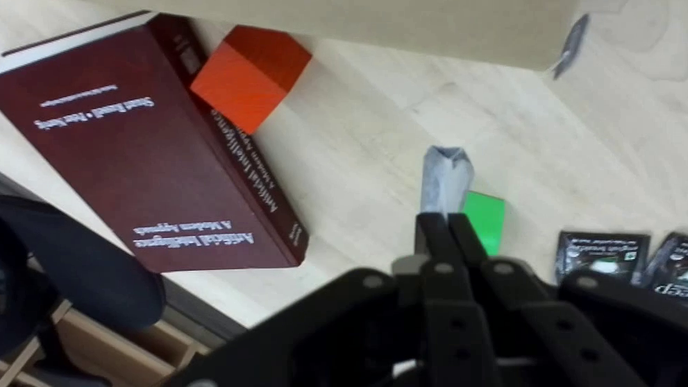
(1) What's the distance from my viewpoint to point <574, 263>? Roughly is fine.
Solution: 40 centimeters
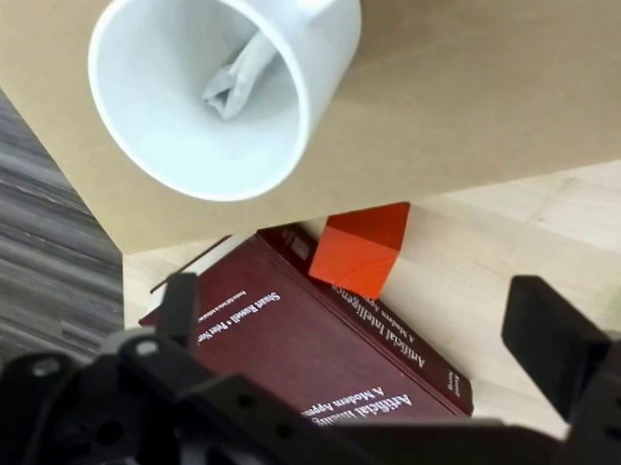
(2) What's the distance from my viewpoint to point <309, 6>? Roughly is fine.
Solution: 17 centimeters
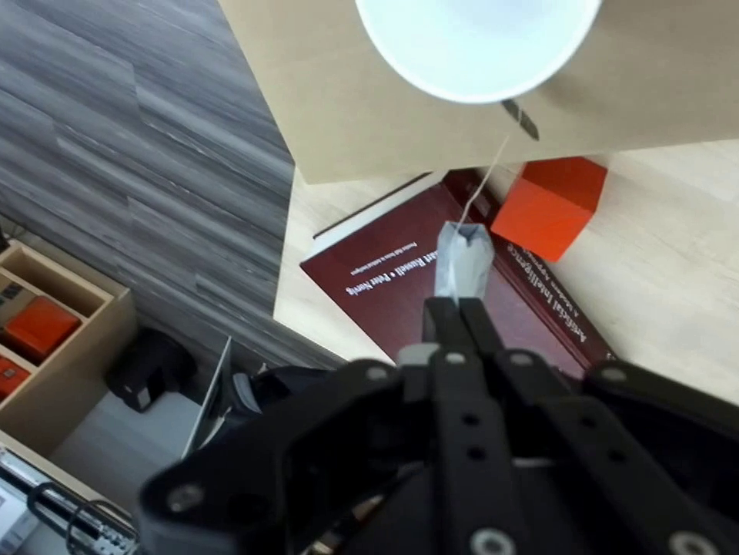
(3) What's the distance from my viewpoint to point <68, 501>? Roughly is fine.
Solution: 232 centimeters
